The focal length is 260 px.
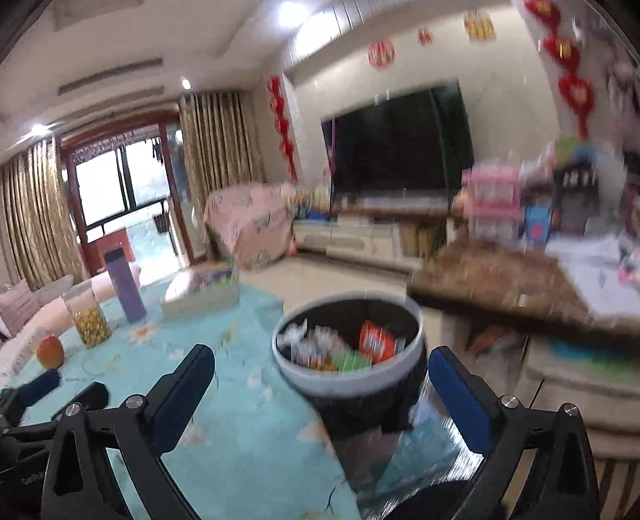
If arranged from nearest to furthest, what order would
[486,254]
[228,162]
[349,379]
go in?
[349,379] → [486,254] → [228,162]

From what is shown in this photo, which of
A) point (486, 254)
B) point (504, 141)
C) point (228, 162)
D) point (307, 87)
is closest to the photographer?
point (486, 254)

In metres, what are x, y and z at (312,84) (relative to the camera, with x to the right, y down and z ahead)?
(-0.062, -1.650, 1.999)

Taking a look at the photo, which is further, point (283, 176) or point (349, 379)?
point (283, 176)

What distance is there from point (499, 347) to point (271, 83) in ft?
9.131

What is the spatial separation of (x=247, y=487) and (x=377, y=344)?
198 mm

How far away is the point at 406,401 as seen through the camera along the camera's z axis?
22.8 cm

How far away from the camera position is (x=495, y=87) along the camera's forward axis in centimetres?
100.2

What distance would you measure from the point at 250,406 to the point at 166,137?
298.3 cm

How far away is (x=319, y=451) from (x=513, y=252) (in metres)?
0.635

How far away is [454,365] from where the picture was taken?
0.084 m

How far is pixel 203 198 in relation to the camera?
98.62 inches

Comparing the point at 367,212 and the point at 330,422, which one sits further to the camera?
the point at 367,212

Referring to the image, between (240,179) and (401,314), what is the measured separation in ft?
9.303

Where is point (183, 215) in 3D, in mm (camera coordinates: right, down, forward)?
(-1519, -514, 2560)

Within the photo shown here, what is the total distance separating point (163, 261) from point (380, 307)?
11.281 feet

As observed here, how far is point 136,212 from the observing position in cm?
264.6

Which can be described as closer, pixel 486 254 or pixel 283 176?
pixel 486 254

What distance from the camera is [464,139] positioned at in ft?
3.883

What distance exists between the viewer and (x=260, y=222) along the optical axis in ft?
6.872

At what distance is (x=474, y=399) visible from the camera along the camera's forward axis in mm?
63

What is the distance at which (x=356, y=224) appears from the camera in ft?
5.427

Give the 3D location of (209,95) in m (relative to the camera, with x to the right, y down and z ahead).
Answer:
(-1.231, -1.885, 2.278)
